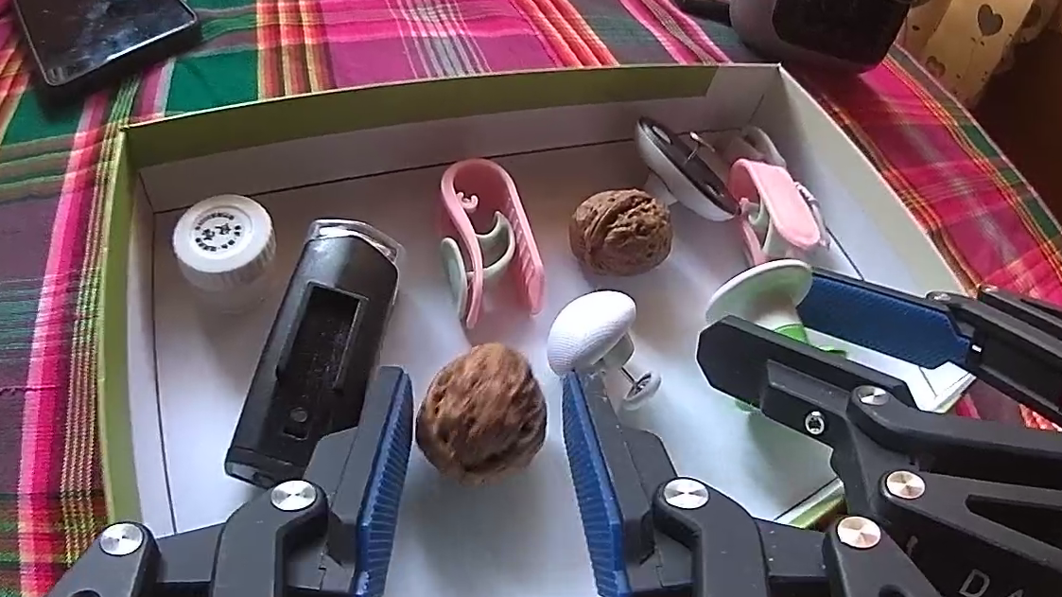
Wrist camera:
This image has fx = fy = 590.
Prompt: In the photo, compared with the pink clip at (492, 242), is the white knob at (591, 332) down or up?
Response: down

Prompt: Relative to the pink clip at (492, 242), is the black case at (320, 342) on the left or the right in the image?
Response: left

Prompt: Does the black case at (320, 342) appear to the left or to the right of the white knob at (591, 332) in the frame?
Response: left

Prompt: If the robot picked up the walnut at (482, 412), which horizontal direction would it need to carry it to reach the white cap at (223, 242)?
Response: left

